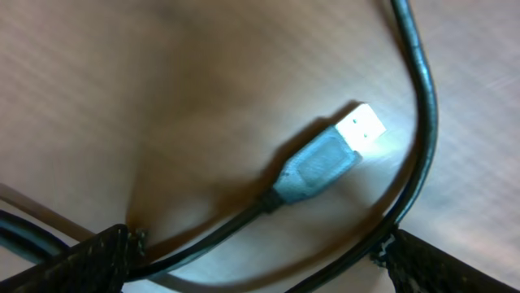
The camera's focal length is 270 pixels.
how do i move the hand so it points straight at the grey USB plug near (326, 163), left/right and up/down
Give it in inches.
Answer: 0.9 inches to the right, 1.0 inches up
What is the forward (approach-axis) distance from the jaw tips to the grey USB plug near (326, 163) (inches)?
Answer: roughly 0.4 inches
